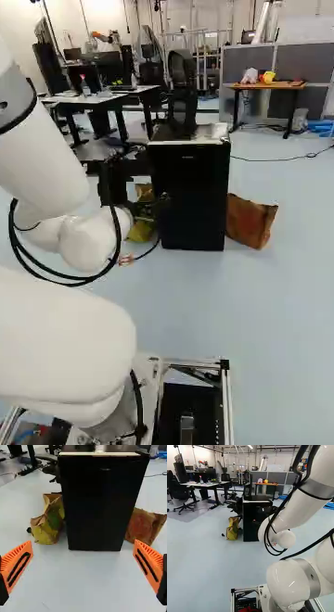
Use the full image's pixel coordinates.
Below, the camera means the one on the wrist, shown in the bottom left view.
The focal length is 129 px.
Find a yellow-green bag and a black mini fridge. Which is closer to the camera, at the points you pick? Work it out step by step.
Yellow-green bag: at (47, 522), depth ≈ 113.6 cm
Black mini fridge: at (101, 501), depth ≈ 79.5 cm
Depths: 79.5 < 113.6
Closer to the camera: black mini fridge
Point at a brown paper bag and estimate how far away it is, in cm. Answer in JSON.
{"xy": [145, 525], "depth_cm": 110.0}
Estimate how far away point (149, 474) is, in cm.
236.7
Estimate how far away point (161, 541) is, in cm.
120.6
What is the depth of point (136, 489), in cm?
73.2
